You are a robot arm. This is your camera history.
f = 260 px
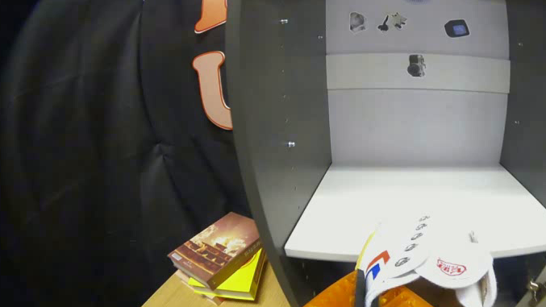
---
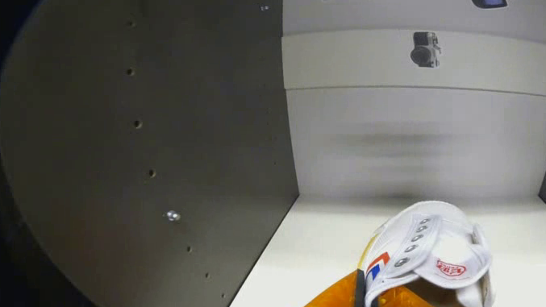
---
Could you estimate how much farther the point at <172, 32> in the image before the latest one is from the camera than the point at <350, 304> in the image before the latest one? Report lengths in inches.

28.6 in

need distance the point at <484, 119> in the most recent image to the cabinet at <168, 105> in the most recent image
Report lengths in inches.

11.9 in

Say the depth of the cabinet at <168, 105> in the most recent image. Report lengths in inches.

6.2 in

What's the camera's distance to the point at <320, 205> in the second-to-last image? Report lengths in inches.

13.9 in

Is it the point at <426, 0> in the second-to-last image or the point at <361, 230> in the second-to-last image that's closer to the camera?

the point at <361, 230> in the second-to-last image

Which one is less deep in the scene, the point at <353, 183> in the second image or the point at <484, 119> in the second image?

the point at <484, 119> in the second image

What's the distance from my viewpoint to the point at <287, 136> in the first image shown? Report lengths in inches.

12.2 in

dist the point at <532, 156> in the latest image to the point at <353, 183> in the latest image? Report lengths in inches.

9.4 in

